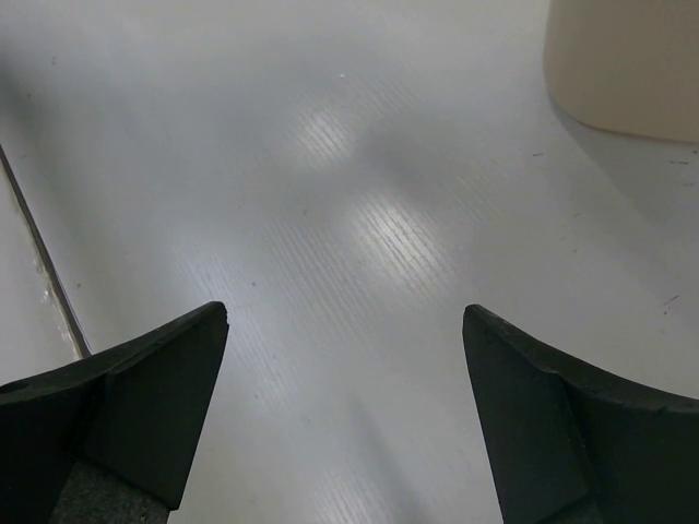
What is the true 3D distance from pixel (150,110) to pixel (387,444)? 0.324m
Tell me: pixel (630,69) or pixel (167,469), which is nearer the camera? Pixel (167,469)
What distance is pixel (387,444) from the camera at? 0.261m
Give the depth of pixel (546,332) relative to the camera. 0.254m
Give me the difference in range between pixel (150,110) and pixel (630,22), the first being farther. 0.180m
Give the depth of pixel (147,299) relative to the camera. 0.322m
